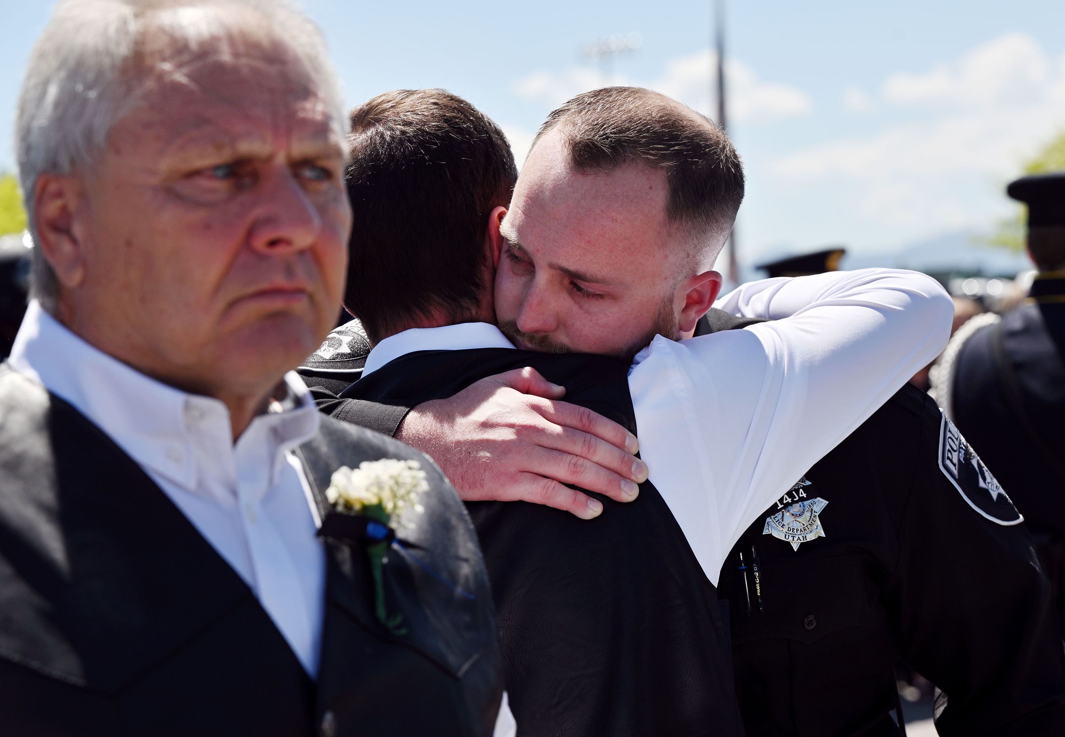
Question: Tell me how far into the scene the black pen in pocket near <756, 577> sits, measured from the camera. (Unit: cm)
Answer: 130.0 cm.

